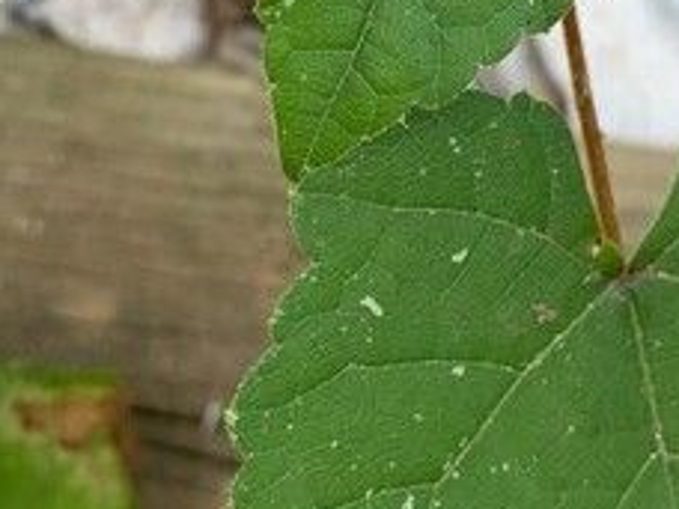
How wide is the leaf stem @ (x=591, y=129) from the gripper's point of view? In m, please. Tell me briefly.
0.002 meters
What's the depth to the grape leaf @ (x=632, y=462)? In m, please. Tell me briefly.
Roughly 0.345 meters.
the depth at the leaf stem @ (x=591, y=129)? In m, please. Tell me briefly.
Looks like 0.348 meters.
